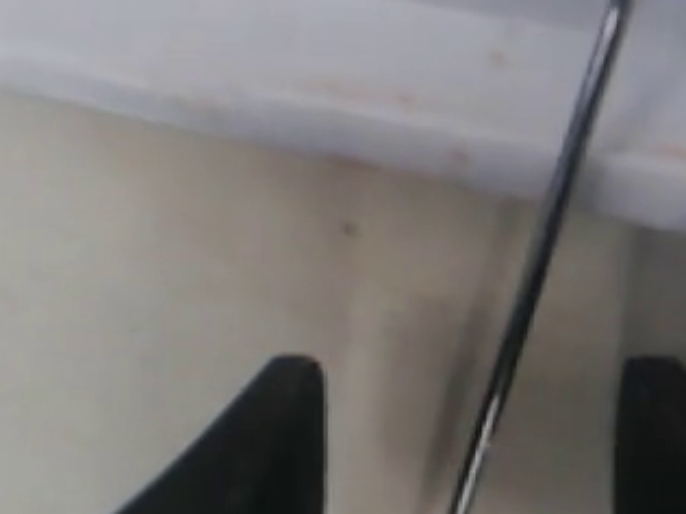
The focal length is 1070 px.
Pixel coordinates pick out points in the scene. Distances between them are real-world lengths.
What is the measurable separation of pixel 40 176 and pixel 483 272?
0.06 meters

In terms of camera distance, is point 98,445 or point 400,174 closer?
point 400,174

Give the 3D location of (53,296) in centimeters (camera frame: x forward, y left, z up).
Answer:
(15.3, 3.9, -0.5)

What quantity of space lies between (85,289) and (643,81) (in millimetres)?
81

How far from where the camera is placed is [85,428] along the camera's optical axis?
16.0 cm

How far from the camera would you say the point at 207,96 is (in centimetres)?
12.4

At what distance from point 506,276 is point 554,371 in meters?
0.01

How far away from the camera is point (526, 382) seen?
13.1 cm

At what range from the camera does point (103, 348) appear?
15.4 centimetres

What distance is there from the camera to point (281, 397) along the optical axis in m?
0.11

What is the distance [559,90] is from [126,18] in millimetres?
52

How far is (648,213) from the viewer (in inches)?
4.29

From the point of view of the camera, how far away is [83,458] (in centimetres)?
16.3

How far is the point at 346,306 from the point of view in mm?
136

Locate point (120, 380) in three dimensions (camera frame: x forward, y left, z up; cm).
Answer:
(15.5, 3.0, -1.7)

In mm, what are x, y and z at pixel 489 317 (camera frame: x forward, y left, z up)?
(129, -18, -7)

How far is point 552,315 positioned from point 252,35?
4.8cm

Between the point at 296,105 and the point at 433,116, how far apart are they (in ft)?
0.05

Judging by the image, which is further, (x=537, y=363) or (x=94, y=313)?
(x=94, y=313)

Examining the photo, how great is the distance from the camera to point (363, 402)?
141mm

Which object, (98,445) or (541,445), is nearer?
(541,445)
